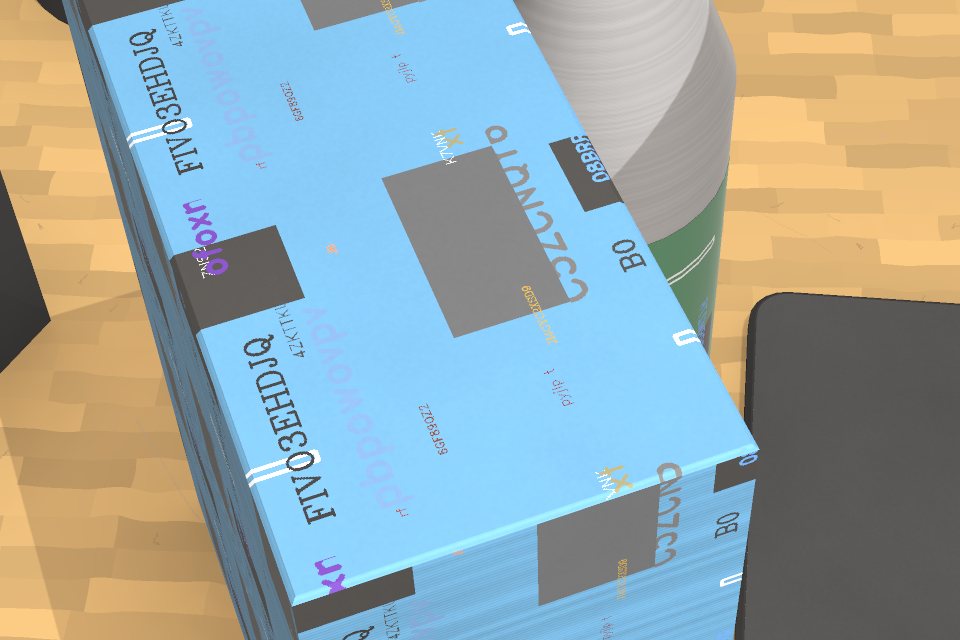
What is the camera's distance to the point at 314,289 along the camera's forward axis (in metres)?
0.270

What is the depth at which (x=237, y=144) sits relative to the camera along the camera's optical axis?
286 mm

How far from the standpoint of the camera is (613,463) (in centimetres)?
25.1

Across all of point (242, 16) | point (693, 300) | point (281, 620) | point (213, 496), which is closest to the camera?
point (281, 620)

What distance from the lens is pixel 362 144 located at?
0.936 feet

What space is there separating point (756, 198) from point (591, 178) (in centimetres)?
29.1

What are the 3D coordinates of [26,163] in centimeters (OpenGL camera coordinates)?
(-13.2, 4.6, -58.1)

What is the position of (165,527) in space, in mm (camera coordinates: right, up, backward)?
(-80, -52, -504)

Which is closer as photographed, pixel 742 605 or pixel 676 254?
pixel 676 254

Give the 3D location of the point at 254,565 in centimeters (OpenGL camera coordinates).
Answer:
(-3.5, -3.8, -30.6)

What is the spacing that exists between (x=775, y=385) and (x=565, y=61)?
166mm

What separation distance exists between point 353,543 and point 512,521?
0.020m

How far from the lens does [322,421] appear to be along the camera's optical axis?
25.6 centimetres

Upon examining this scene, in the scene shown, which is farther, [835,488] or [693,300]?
[835,488]

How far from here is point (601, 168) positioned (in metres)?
0.281

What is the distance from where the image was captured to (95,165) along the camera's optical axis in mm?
580

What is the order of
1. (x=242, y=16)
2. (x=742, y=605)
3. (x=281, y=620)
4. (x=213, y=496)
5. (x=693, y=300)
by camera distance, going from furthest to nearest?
(x=742, y=605)
(x=693, y=300)
(x=213, y=496)
(x=242, y=16)
(x=281, y=620)

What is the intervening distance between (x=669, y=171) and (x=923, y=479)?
0.475ft

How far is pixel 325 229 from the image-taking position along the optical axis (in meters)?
0.276

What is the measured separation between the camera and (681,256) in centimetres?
41.6

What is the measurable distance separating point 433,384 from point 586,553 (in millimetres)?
29

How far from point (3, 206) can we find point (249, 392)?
26.4cm

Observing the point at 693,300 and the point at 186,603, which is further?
the point at 186,603
